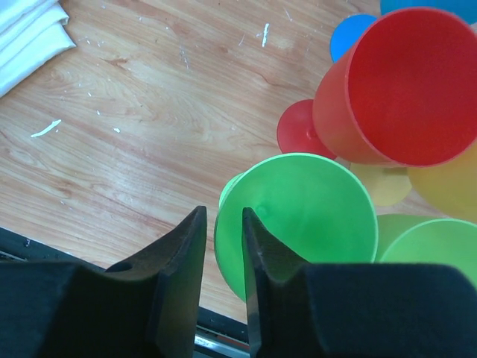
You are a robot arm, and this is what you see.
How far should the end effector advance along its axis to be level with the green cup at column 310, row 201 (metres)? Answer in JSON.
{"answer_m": 0.021}
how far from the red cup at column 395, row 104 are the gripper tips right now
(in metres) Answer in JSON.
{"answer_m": 0.157}
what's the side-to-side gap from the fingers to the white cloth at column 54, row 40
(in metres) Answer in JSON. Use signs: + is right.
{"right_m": -0.174}
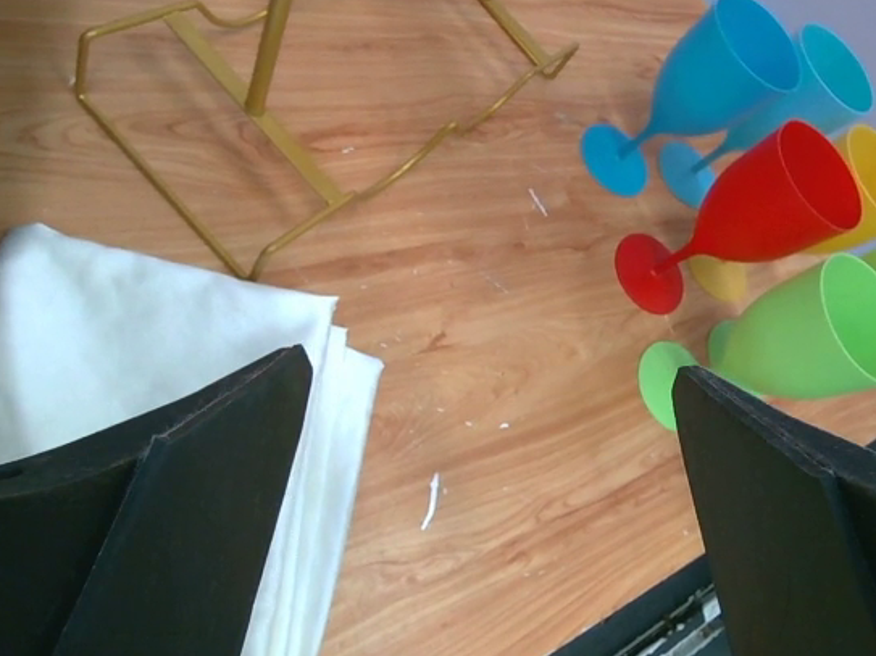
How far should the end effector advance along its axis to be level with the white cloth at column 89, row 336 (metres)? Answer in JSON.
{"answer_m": 0.098}
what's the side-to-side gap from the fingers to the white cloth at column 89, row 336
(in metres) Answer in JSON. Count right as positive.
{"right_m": -0.203}
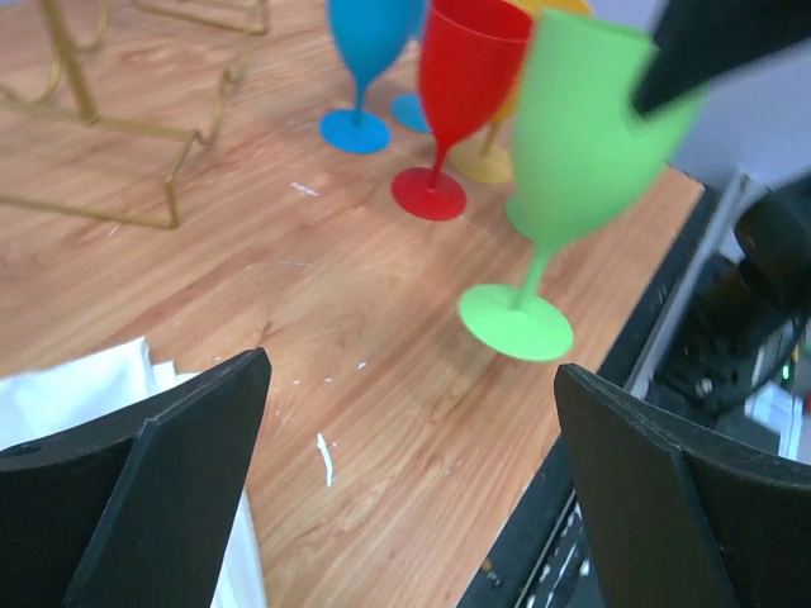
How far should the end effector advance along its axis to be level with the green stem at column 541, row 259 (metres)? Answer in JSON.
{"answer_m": 0.121}
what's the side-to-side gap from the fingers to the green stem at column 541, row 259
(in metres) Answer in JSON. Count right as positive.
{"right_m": 0.071}
